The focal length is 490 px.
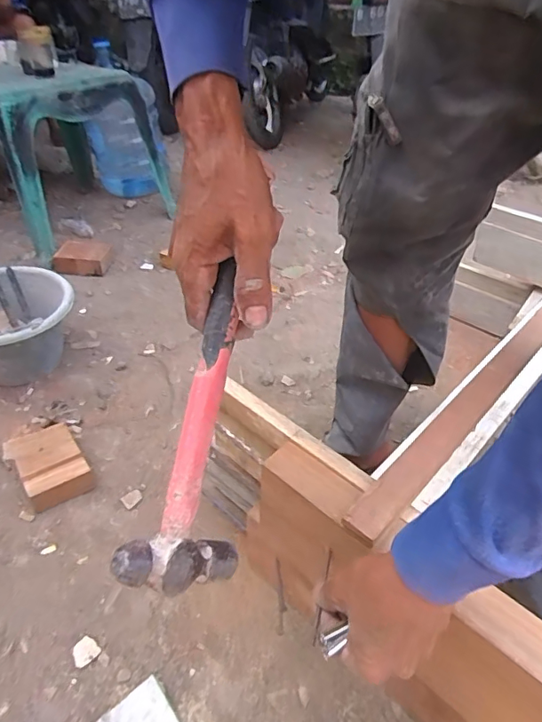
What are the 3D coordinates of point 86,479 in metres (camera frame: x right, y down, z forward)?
(-0.305, 0.194, 0.832)

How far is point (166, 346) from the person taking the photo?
1099mm

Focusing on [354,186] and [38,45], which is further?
[38,45]

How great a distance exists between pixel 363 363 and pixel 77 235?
43.29 inches

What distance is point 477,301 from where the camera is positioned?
1.132m

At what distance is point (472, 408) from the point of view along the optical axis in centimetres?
55.0

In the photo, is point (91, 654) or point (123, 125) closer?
point (91, 654)

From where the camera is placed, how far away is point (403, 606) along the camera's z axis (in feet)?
1.128

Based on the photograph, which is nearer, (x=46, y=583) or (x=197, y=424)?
(x=197, y=424)

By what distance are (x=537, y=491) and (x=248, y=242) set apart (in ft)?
0.747

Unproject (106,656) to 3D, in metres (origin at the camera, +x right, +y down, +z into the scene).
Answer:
(-0.202, 0.363, 0.622)

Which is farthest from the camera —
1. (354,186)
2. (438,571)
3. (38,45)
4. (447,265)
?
(38,45)

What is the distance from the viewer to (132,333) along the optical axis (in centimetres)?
114.8

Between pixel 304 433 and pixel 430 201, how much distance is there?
28.6 centimetres

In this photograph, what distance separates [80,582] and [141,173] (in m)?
1.366

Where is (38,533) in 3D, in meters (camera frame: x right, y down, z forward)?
(-0.346, 0.256, 0.753)

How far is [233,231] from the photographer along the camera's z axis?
1.092 ft

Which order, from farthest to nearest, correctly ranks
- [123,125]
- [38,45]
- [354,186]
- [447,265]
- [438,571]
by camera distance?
1. [123,125]
2. [38,45]
3. [447,265]
4. [354,186]
5. [438,571]

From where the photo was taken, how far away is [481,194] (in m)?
0.536

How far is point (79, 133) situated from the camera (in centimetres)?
171.9

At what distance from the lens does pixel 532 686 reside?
0.367 meters

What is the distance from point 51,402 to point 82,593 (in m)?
0.391

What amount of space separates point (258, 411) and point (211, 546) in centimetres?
22.0
